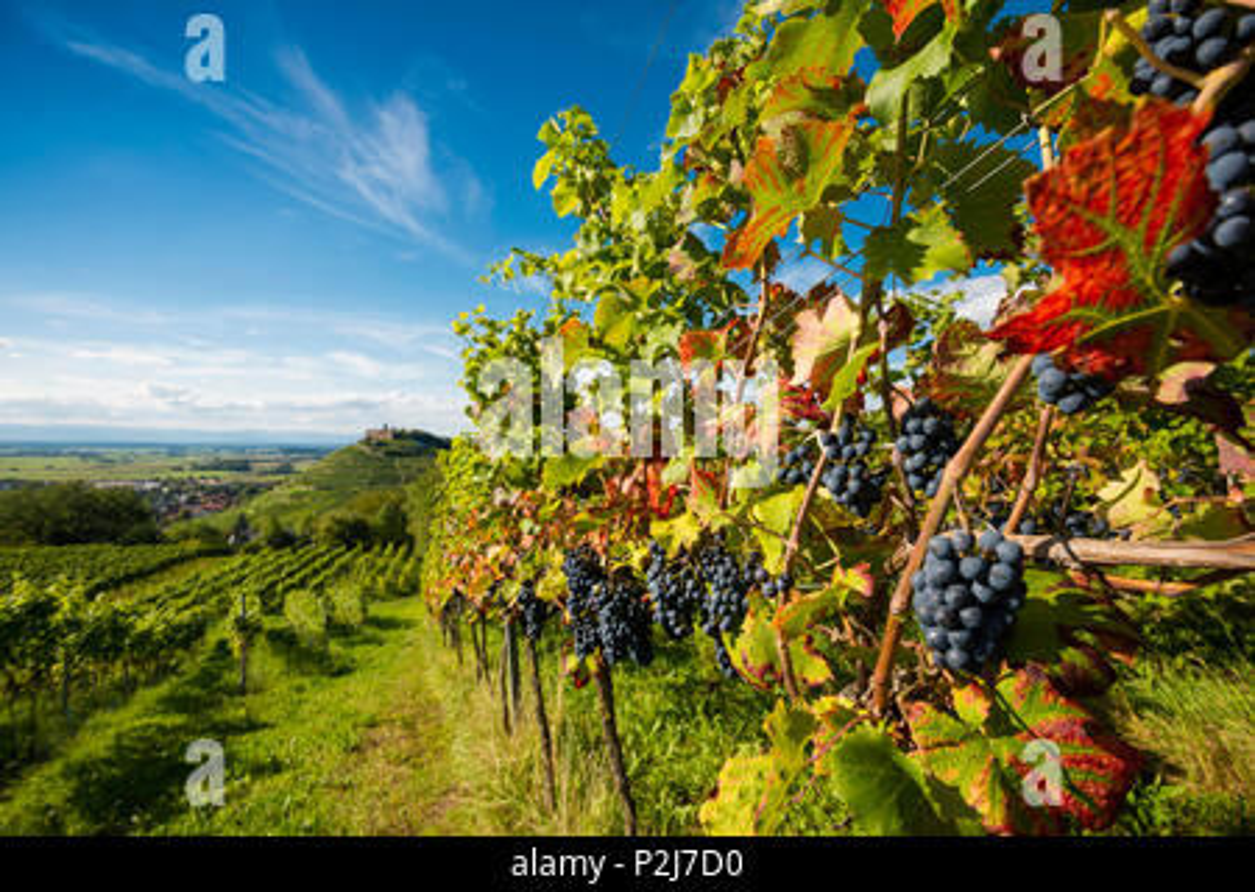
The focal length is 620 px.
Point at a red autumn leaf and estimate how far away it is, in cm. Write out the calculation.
Pixel: (1116, 238)
Opposite edges: (1072, 363), (1167, 104)
Size in the image = √((1167 − 1072)² + (363 − 104)²) = 276 px
Actual size ≈ 15.6 cm
Depth = focal length × actual size / size in the image = 620 × 15.6 / 276 = 35.0 cm
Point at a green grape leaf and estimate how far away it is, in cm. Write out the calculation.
Pixel: (787, 185)
Opposite edges: (723, 266), (852, 112)
Size in the image = √((852 − 723)² + (266 − 112)²) = 201 px
Actual size ≈ 17.7 cm
Depth = focal length × actual size / size in the image = 620 × 17.7 / 201 = 54.6 cm
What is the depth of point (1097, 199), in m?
0.349
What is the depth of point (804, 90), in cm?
57.7
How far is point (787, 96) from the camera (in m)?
0.578
